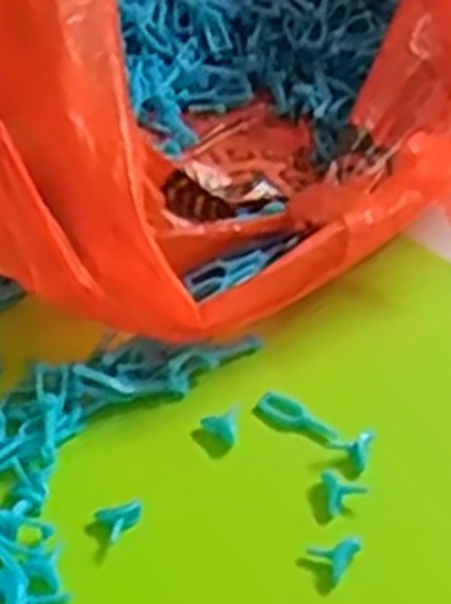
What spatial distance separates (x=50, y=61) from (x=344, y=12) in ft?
0.66

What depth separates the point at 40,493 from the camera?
0.44 meters

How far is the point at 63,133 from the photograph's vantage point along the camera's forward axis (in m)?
0.48

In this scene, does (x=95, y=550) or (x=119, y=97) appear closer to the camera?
(x=95, y=550)

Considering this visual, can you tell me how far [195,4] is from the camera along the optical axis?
24.47 inches

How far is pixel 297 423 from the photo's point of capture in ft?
1.51

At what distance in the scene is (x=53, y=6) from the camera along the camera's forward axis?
0.51 meters

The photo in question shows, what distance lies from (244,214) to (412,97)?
0.381 ft

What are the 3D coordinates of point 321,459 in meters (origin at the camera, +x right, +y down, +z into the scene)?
(0.040, 0.065, 0.449)

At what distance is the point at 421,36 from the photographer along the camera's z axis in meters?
0.57

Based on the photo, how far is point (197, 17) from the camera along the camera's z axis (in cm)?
62.0

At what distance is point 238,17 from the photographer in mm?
625

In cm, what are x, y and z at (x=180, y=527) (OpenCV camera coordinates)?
(-1.8, 8.9, 43.2)

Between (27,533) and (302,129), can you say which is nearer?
(27,533)

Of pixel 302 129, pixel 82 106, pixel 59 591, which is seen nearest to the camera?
pixel 59 591

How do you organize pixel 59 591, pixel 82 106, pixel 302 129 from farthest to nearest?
pixel 302 129 → pixel 82 106 → pixel 59 591

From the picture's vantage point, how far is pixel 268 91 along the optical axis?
620mm

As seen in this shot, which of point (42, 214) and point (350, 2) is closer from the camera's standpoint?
point (42, 214)

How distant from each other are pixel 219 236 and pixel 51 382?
10.5 centimetres

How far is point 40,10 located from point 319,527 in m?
0.27

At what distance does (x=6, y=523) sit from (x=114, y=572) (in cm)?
4.7

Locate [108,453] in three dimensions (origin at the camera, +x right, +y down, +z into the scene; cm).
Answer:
(-4.9, 6.3, 45.5)

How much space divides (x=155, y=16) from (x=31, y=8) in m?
0.12
